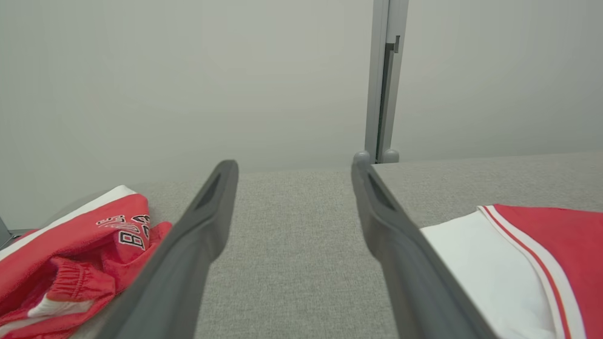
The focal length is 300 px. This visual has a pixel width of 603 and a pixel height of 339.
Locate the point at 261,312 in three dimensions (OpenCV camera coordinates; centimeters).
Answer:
(-3.0, 10.8, 23.0)

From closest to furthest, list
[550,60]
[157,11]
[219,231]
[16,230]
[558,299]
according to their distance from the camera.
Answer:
[219,231], [558,299], [157,11], [550,60], [16,230]

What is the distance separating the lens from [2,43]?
55.2cm

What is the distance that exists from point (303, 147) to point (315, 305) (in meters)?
0.49

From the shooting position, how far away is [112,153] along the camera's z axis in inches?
27.21

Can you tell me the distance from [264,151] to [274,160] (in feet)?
0.10

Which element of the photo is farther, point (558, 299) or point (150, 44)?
point (150, 44)

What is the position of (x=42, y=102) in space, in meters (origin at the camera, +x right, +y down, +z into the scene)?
(-0.569, -0.147, 0.620)

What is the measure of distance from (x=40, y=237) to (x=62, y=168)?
22.90 inches

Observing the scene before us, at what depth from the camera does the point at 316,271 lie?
25.9 centimetres

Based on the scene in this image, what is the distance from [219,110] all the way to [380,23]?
1.255 feet

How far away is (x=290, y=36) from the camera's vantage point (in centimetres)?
56.9

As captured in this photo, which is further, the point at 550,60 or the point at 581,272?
the point at 550,60

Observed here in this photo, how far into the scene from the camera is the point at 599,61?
1.985ft

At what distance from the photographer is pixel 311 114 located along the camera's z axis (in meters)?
0.66

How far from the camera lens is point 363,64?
604mm

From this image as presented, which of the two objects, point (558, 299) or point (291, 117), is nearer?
point (558, 299)

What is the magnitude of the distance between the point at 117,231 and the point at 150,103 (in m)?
0.47

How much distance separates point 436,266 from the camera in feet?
0.22

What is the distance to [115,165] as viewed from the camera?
707mm

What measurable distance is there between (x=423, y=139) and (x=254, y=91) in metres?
0.41

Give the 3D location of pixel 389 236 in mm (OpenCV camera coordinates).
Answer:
(22, 17, 77)

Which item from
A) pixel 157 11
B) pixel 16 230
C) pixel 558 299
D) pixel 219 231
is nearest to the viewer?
pixel 219 231
